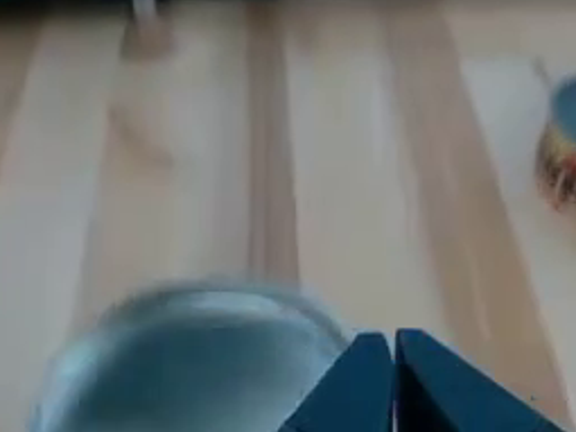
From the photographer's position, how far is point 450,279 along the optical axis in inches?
11.18

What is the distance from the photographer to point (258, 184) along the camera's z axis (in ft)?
1.055

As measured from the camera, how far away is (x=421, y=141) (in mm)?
336

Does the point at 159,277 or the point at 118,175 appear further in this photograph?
the point at 118,175

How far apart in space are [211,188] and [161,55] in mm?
102

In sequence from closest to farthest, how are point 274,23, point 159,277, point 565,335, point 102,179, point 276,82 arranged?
point 565,335 → point 159,277 → point 102,179 → point 276,82 → point 274,23

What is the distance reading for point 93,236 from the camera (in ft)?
1.000

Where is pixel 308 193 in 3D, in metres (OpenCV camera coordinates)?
(0.009, -0.010, 0.317)

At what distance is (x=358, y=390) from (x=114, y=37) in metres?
0.350

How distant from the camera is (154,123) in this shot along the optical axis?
35.0 centimetres

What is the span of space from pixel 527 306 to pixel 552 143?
0.070m

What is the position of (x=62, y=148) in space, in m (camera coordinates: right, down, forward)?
(-0.103, -0.031, 0.341)

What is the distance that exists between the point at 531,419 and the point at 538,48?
0.341 metres

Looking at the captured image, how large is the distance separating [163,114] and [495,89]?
0.533 feet

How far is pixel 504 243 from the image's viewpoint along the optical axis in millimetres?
295

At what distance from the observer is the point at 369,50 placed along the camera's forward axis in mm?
383

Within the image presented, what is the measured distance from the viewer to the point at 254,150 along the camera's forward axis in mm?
336

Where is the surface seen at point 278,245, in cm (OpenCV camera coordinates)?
(-0.3, 1.2, 29.9)

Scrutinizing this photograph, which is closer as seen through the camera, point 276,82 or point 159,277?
point 159,277

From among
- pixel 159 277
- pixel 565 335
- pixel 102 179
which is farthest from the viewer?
pixel 102 179

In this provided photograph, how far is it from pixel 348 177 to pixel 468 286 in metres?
0.074

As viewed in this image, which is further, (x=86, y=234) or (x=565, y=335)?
(x=86, y=234)

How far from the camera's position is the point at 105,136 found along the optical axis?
345 mm
